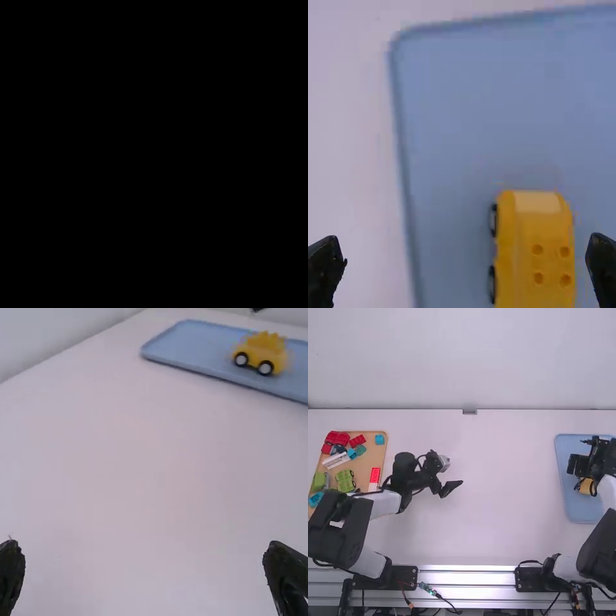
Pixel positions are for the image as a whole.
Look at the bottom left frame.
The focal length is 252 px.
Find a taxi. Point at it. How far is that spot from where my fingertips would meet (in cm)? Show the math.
Where the fingertips would meet: at (141, 555), depth ≈ 9.5 cm
Taxi: at (263, 353), depth ≈ 45.2 cm
Forward = object depth − fingertip depth = 45.2 − 9.5 = 35.7 cm
Right of the fingertips ≈ 22.4 cm
Down from the fingertips ≈ -23.7 cm
Total distance = √(forward² + right² + down²) = √(35.7² + 22.4² + (-23.7)²) = 48.4 cm
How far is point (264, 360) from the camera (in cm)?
45.3
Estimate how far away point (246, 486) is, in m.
0.282
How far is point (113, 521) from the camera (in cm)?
24.5
